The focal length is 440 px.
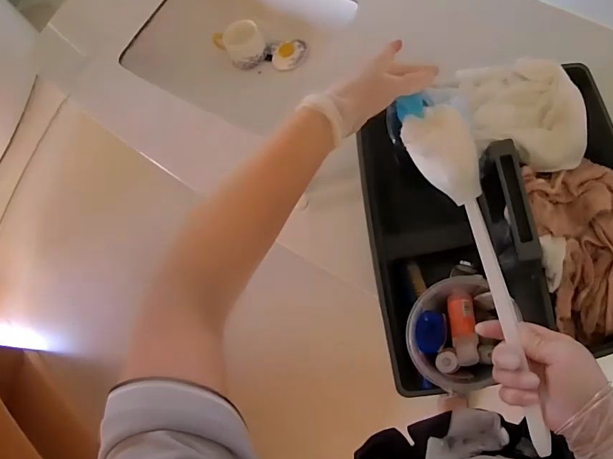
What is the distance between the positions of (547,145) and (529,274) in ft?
0.517

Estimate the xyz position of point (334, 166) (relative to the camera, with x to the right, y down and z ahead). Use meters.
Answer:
(0.041, -0.092, 0.639)

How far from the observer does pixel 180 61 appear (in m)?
0.962

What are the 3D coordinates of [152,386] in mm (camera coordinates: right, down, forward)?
(-93, 91, 234)

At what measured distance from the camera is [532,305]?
17.80 inches

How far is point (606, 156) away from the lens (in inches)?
17.76

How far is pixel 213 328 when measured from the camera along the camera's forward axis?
33.6cm

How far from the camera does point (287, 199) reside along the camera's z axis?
0.379 m

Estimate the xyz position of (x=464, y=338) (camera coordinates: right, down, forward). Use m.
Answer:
(0.168, 0.124, 0.452)

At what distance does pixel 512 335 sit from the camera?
1.159 ft

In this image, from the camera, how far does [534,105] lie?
0.447 metres

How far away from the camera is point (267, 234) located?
0.373m

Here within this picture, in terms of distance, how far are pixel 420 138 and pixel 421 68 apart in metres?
0.078

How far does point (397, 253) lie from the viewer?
0.606 m

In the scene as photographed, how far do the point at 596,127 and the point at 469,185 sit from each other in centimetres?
21.4
